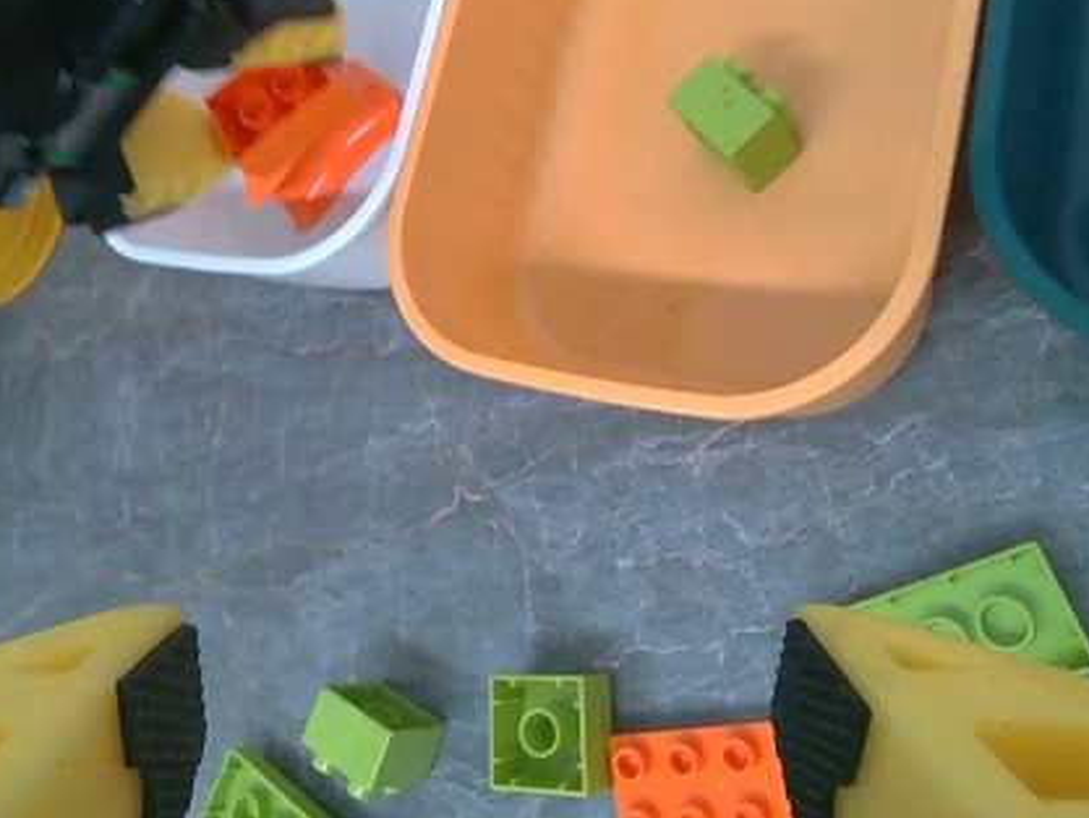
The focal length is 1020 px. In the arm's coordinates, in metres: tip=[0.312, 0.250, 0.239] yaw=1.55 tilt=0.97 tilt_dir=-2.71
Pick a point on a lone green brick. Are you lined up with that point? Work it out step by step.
Lone green brick: pixel (735, 121)
Going straight down, the gripper lands at: (934, 665)
Gap right in the image: about -0.026 m
Gap up in the image: about 0.153 m
Image right, in the arm's axes = (cos(yaw), sin(yaw)) = (cos(1.55), sin(1.55)) = (0.021, 1.000)
Image up, in the arm's axes = (-sin(yaw), cos(yaw)) = (-1.000, 0.021)
Move = gap right * image right + gap up * image up = -0.026 * (0.021, 1.000) + 0.153 * (-1.000, 0.021) = (-0.154, -0.023) m
Goal = tip + move = (0.312, 0.250) + (-0.154, -0.023) = (0.158, 0.227) m
Distance to move = sqrt((-0.154)^2 + (-0.023)^2) = 0.156 m
Lined up (within 0.02 m)? 0.156 >= 0.02, so no
